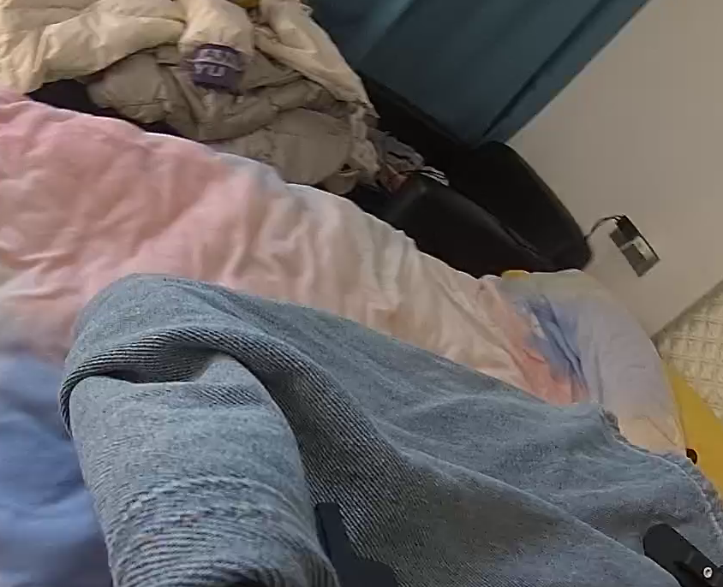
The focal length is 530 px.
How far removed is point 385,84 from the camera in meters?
1.61

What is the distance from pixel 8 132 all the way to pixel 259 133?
25.69 inches

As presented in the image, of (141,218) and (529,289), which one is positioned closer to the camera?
(141,218)

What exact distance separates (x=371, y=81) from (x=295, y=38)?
0.62m

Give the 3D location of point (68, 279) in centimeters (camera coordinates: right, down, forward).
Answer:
(-20.2, -1.6, 32.9)

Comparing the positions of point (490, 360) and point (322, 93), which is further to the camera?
point (322, 93)

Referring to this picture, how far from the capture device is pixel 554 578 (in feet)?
0.51

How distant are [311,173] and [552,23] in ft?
3.78

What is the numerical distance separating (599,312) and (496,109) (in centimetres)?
107.0

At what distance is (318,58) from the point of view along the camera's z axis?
98.8 centimetres

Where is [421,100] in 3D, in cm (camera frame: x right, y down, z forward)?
(22.1, -65.0, 169.0)

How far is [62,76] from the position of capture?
74.0 centimetres

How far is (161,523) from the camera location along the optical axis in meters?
0.08

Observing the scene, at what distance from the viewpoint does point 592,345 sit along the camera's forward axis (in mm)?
908

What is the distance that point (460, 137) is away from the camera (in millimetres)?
1845

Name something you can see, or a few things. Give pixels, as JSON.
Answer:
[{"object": "dark seat", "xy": [489, 204]}, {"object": "grey-blue ribbed garment", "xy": [421, 453]}]

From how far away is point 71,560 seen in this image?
20.8 centimetres

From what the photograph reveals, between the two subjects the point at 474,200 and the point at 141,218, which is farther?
the point at 474,200
